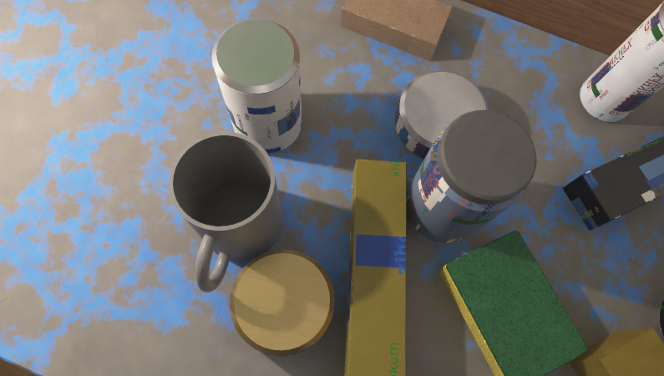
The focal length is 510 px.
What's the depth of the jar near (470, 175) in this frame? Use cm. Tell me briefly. The camera is separated from the jar near (470, 175) by 35.0 cm.
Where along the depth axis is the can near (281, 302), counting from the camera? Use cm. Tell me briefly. The distance between the lens and the can near (281, 302) is 41.0 cm.
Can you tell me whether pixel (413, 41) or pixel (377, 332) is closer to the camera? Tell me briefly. In the comparison between pixel (413, 41) and pixel (377, 332), the closer to the camera is pixel (377, 332).
